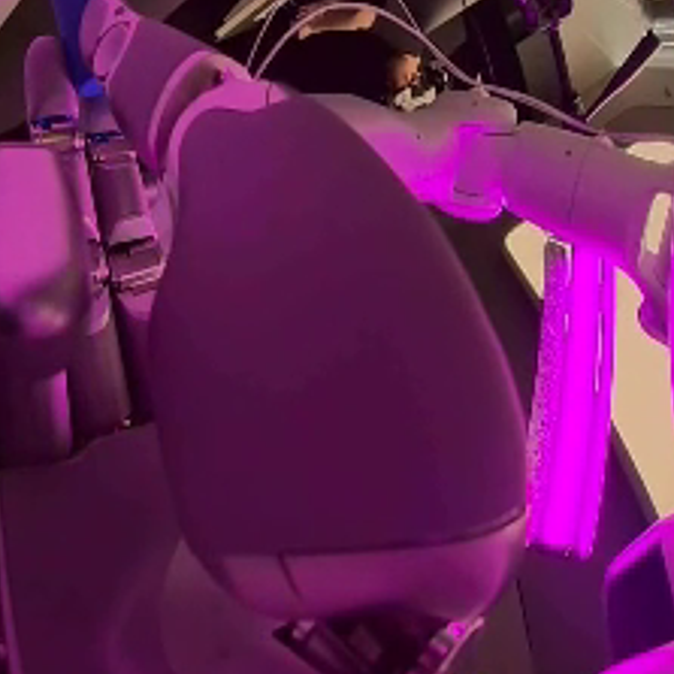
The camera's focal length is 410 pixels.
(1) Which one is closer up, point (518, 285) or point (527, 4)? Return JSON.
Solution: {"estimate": "point (527, 4)"}
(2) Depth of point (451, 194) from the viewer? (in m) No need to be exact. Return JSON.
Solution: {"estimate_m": 0.5}
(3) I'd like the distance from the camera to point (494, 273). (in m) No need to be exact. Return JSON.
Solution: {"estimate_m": 2.4}
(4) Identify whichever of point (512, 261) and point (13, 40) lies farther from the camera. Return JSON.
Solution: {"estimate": "point (512, 261)"}
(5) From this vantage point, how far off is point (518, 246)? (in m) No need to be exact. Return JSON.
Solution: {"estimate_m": 2.3}
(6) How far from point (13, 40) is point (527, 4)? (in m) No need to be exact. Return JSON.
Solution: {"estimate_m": 0.7}
